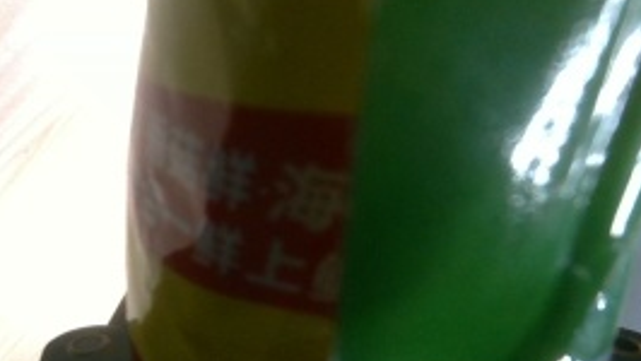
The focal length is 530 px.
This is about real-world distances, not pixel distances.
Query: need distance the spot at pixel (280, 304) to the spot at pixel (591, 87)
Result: 3.6cm.
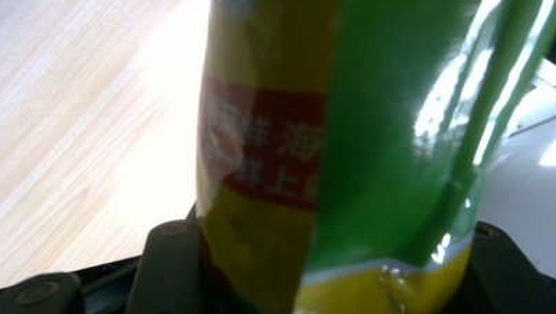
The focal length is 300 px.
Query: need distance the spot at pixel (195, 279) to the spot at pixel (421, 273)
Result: 4.6cm.
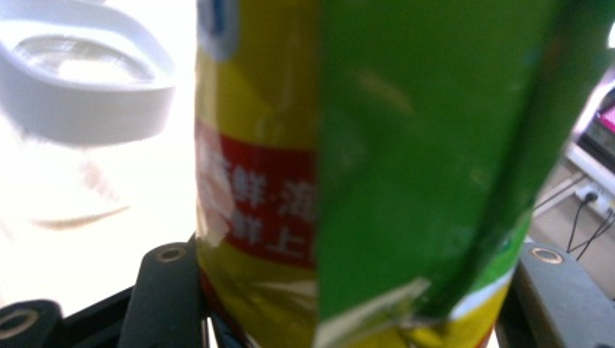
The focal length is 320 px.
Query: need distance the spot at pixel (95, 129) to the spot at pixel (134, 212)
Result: 8.6cm.
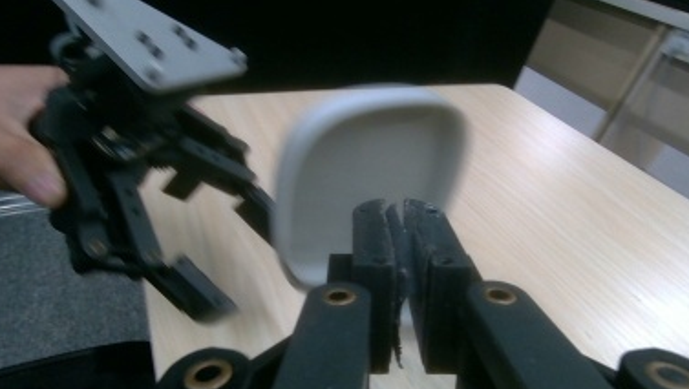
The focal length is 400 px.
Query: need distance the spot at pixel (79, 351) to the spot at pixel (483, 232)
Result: 41.6cm.
